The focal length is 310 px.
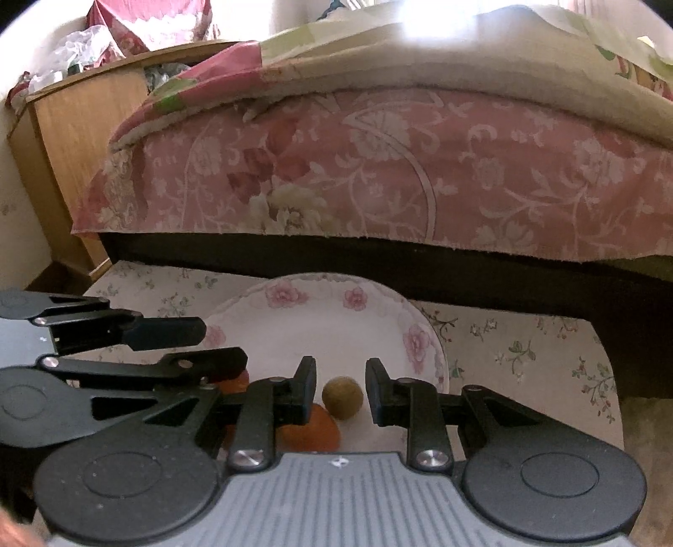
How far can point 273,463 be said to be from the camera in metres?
0.054

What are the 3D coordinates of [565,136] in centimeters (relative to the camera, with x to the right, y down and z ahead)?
(15.6, -10.7, 15.4)

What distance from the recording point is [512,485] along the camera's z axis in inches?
1.65

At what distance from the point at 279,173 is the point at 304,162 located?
24 mm

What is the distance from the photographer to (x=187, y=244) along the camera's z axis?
31.6 centimetres

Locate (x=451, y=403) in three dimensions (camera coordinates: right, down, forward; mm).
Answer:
(35, 35, 89)

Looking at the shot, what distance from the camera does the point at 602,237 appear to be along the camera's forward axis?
0.528 feet

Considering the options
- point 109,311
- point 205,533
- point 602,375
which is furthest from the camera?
point 602,375

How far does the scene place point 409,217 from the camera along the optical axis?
21.7 cm

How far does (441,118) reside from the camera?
185 millimetres

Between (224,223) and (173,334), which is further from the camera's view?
(224,223)

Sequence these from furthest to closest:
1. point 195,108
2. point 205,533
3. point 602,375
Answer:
point 195,108
point 602,375
point 205,533

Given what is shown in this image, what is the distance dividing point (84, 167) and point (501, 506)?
906 millimetres

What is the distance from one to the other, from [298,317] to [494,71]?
237mm

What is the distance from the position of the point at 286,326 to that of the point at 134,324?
0.119 m

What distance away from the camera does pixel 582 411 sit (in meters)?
0.152

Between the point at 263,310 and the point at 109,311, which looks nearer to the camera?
the point at 109,311

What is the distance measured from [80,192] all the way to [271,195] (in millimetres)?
688

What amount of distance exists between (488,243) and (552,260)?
0.053 metres

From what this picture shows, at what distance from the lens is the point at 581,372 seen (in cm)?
17.2

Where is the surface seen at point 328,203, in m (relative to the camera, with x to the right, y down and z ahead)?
(-0.008, -0.068, 0.234)

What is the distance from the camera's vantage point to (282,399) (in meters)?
0.098

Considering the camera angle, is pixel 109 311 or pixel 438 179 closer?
pixel 109 311
